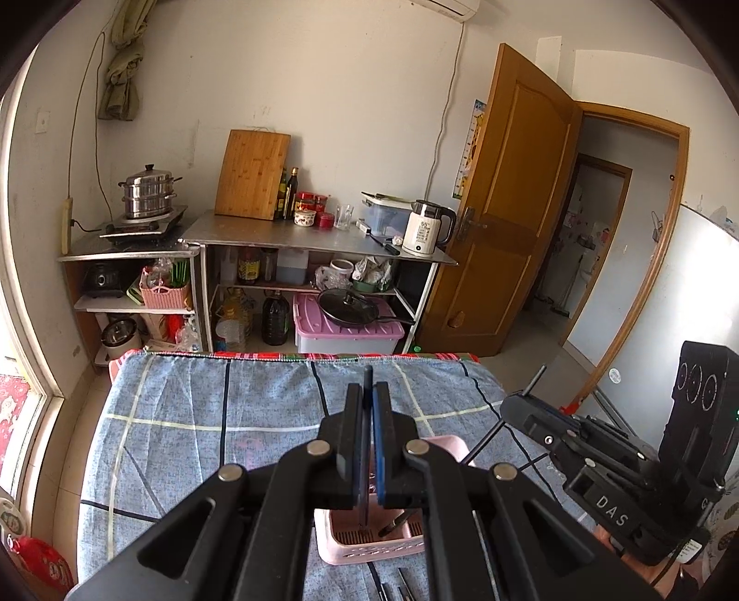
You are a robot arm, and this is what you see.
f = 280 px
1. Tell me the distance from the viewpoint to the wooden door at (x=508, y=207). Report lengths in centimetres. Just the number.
132.3
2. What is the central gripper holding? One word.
Stick
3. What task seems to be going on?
Dark, thin sticks seem to be being placed in or taken out of a pink basket with grippers.
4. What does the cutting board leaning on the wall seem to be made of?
It seems to be made of wood or bamboo.
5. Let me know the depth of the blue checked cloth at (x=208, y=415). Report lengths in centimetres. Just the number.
37.0
